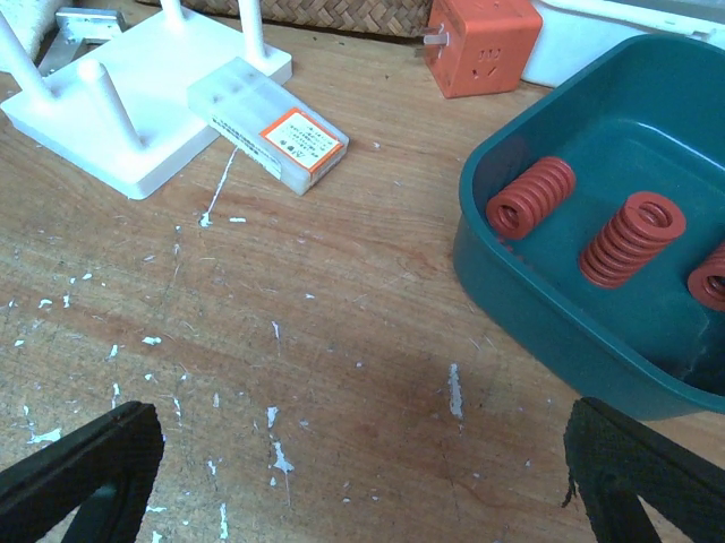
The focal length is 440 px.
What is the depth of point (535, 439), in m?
0.210
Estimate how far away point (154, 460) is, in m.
0.094
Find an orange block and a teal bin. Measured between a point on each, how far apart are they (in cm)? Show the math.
Orange block: at (492, 33), depth ~ 29.6 cm
Teal bin: at (636, 121), depth ~ 32.5 cm
Offset across the image ~ 12.7 cm
Depth offset = 32.5 - 29.6 = 2.9 cm
Distance = sqrt(offset across the image**2 + depth offset**2) = sqrt(12.7**2 + 2.9**2) = 13.0 cm
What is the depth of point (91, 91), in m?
0.223
